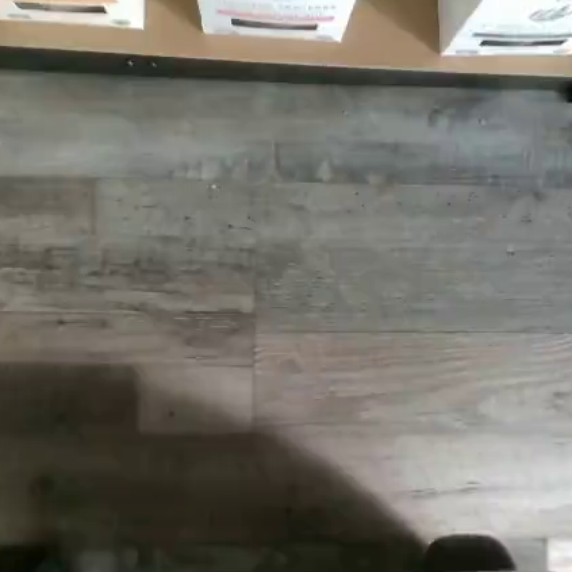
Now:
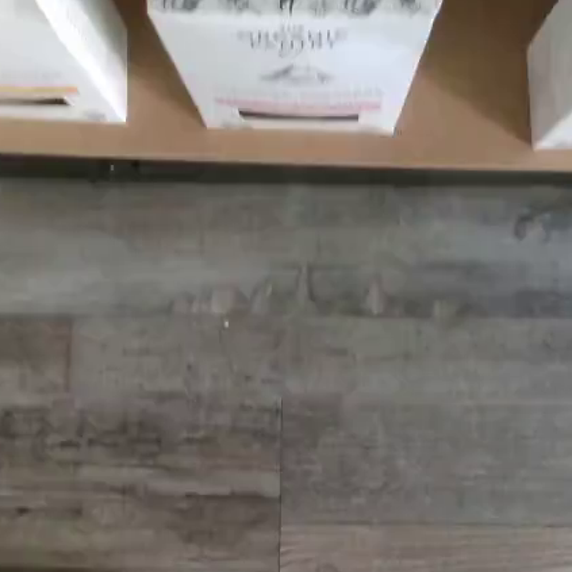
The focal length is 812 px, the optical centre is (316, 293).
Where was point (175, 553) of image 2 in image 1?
[177, 353]
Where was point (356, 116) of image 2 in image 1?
[315, 27]
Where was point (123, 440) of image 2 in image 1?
[137, 271]
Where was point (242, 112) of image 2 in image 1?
[234, 21]
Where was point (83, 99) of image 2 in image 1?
[118, 8]
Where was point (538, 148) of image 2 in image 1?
[444, 55]
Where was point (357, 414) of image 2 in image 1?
[311, 254]
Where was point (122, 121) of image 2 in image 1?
[140, 26]
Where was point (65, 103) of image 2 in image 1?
[104, 11]
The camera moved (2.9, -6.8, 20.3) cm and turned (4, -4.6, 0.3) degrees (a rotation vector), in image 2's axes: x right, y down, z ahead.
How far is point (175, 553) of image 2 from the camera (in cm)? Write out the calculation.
Match in image 1: (177, 353)
Lens distortion: small
With the camera's turn undone = (177, 353) rotated by (-4, 4.6, -0.3) degrees = (243, 410)
Disparity in y = 410 - 553 = -143 px
Pixels from centre = 410 - 293 = 117 px
Depth = (focal length * move down - pixels from centre * move ahead) / disparity = (812 * (-6.8) - 117 * 20.3) / (-143) = (-5521.6 - 2375.1) / (-143) = -7896.7 / (-143) = 55.2 cm
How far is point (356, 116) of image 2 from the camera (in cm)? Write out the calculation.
Match in image 1: (315, 27)
Lens distortion: small
With the camera's turn undone = (315, 27) rotated by (-4, 4.6, -0.3) degrees = (378, 88)
Disparity in y = 88 - 116 = -28 px
Pixels from centre = 88 - 293 = -205 px
Depth = (focal length * move down - pixels from centre * move ahead) / disparity = (812 * (-6.8) - (-205) * 20.3) / (-28) = (-5521.6 - (-4161.5)) / (-28) = -1360.1 / (-28) = 48.6 cm
